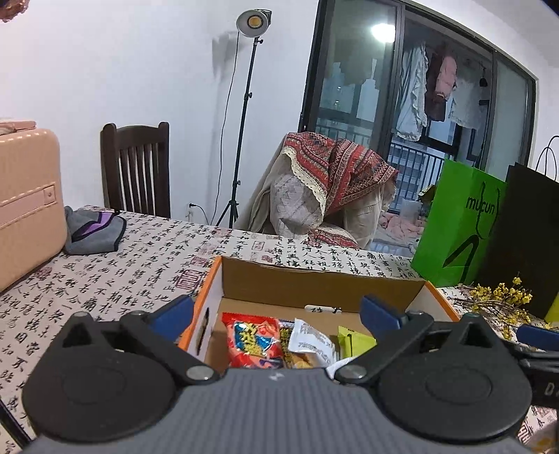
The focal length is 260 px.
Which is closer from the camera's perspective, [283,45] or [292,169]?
[292,169]

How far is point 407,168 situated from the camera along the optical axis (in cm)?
334.8

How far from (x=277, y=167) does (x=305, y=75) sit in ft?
3.182

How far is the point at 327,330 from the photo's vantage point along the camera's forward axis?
34.6 cm

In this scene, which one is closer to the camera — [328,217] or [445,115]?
[328,217]

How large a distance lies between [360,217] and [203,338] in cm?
104.8

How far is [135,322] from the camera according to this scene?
0.081 m

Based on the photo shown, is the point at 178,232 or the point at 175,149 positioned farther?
the point at 175,149

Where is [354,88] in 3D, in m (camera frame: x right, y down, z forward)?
(0.591, -1.106, 1.733)

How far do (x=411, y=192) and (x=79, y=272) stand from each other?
393.1 cm

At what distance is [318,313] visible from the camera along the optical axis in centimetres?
37.6

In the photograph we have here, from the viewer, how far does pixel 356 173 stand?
103.3 centimetres

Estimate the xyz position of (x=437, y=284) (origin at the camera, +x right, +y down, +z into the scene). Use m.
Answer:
(0.353, 0.113, 0.490)

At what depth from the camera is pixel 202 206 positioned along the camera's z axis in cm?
174.1

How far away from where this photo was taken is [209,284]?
285 mm

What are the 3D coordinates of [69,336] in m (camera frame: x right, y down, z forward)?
(-0.074, 0.037, 0.065)

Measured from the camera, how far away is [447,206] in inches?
18.52

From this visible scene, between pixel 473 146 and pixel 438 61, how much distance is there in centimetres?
155.9

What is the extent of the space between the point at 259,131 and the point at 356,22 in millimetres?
1221

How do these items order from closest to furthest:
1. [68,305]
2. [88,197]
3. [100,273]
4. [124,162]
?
[68,305] → [100,273] → [88,197] → [124,162]

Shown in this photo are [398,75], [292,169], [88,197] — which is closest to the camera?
[88,197]

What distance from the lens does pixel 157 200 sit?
1026 millimetres

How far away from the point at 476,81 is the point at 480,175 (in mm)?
2929
